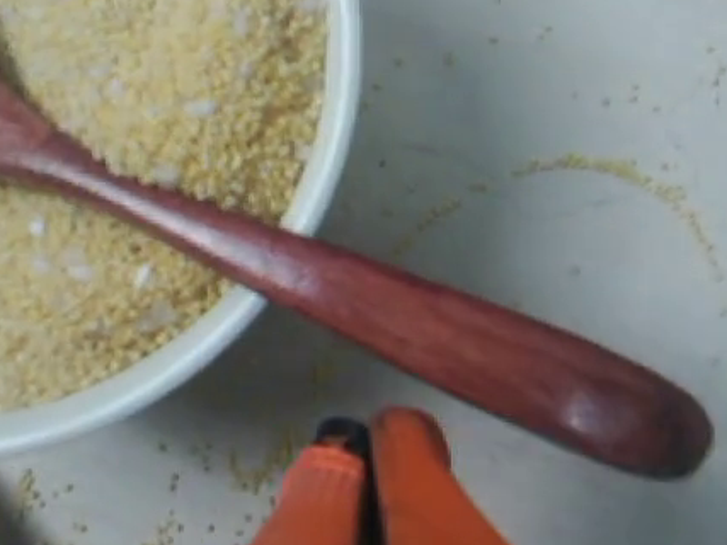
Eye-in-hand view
How far away from the viewer does the spot at x=397, y=92 sit? (Unit: centimeters)
Around 18.2cm
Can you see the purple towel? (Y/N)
N
